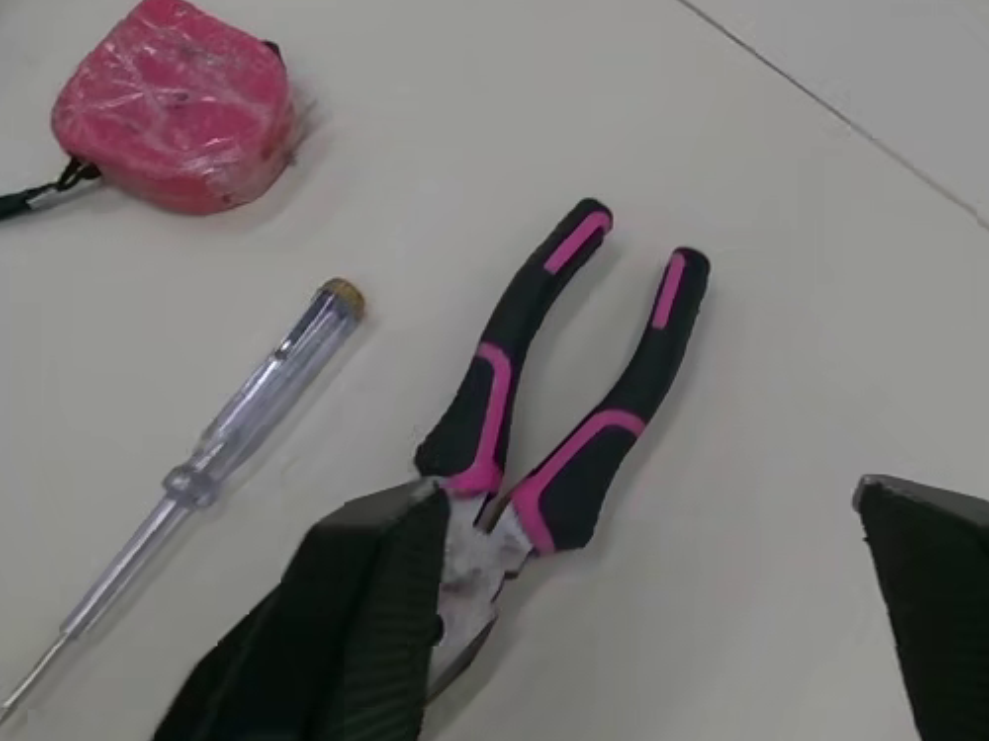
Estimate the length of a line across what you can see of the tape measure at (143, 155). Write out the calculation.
Physical size ≈ 5.2 cm
Endpoints: (61, 90), (216, 213)
Size in the image = √((216 - 61)² + (213 - 90)²) = 198 px
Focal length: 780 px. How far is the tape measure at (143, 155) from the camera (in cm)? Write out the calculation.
Depth = focal length · physical size / size in the image = 780 · 5.2 / 198 = 20.5 cm
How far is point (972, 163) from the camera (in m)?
0.260
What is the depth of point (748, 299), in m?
0.230
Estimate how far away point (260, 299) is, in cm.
21.4
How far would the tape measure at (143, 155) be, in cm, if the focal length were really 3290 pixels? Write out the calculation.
Depth = focal length · physical size / size in the image = 3290 · 5.2 / 198 = 86.4 cm
